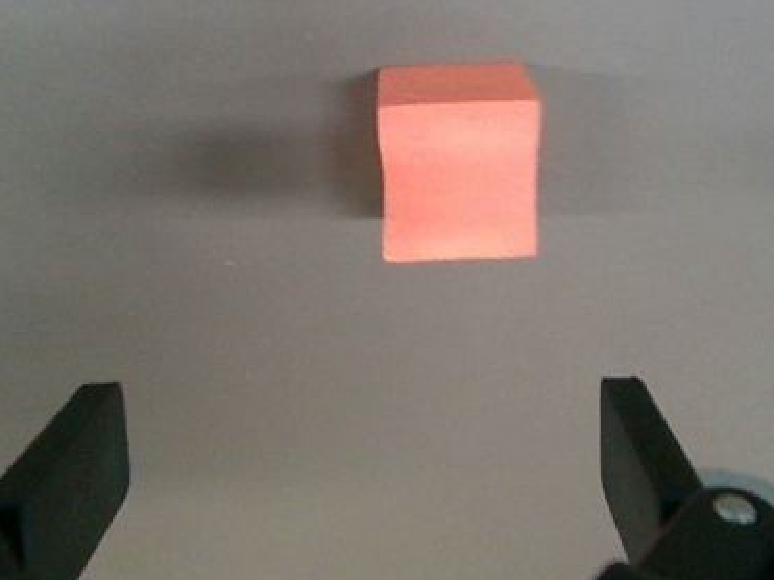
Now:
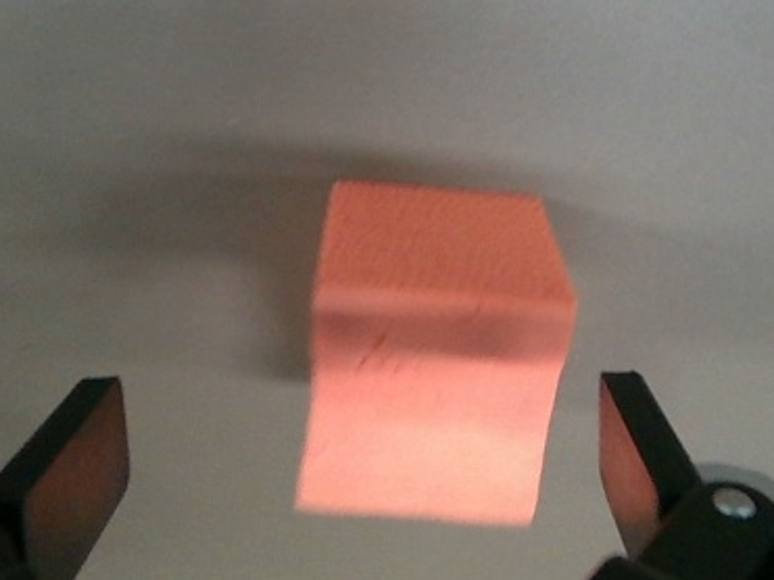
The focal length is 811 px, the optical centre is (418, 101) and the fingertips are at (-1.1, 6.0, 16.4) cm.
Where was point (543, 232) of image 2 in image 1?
[524, 78]
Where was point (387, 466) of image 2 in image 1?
[438, 225]
